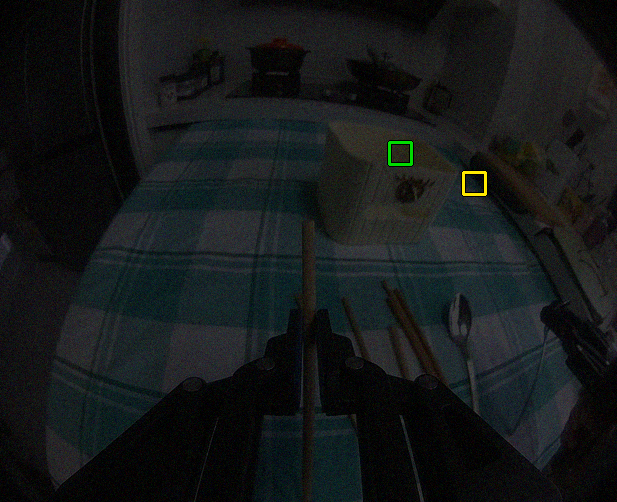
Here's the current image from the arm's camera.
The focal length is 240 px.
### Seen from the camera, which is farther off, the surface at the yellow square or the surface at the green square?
surface at the yellow square

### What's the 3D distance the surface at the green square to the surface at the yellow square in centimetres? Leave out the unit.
40.8

